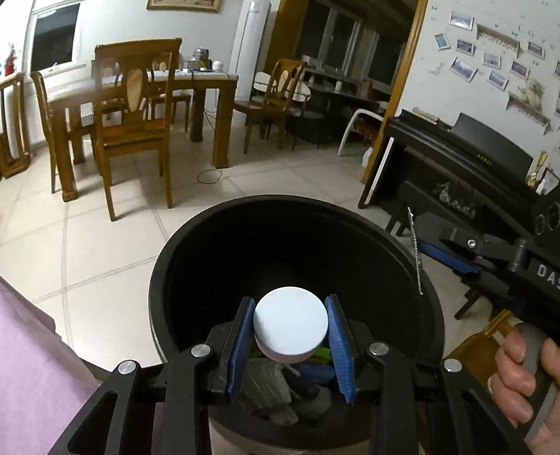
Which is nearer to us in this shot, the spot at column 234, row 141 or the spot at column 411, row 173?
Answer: The spot at column 411, row 173.
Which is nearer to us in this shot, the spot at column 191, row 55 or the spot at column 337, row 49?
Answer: The spot at column 191, row 55.
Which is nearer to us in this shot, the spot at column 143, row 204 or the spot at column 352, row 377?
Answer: The spot at column 352, row 377.
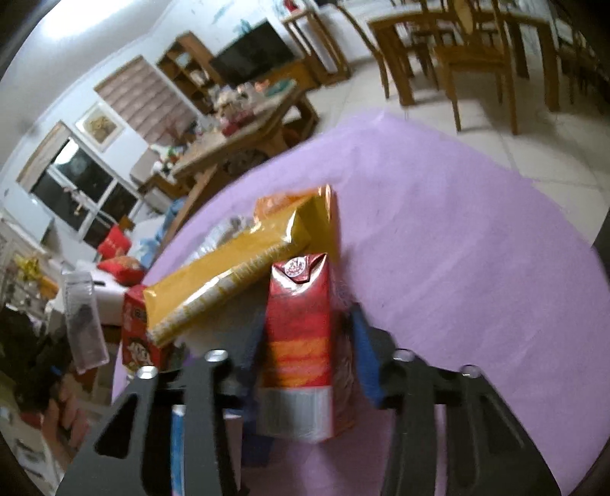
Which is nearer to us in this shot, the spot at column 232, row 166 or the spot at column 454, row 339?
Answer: The spot at column 454, row 339.
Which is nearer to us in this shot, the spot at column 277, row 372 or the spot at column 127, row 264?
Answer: The spot at column 277, row 372.
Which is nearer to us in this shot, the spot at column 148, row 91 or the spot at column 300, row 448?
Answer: The spot at column 300, row 448.
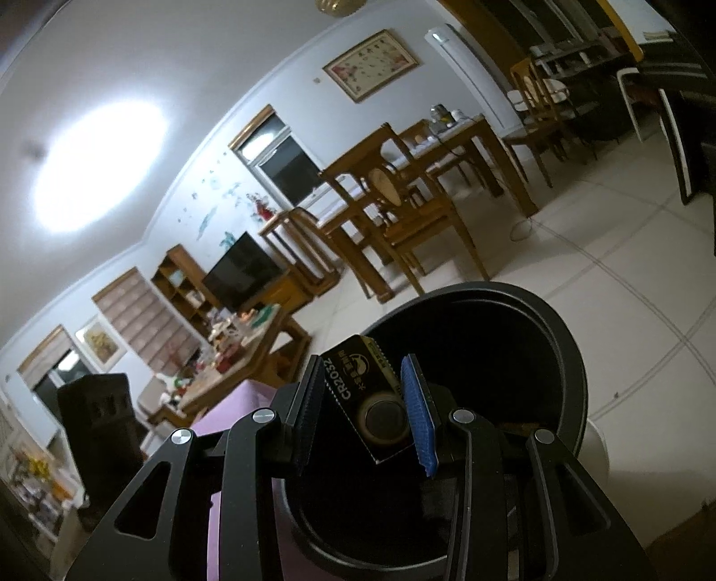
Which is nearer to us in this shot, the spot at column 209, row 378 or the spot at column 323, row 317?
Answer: The spot at column 209, row 378.
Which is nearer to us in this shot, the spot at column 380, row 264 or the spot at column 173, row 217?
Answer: The spot at column 380, row 264.
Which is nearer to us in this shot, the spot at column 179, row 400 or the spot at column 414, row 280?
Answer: The spot at column 414, row 280.
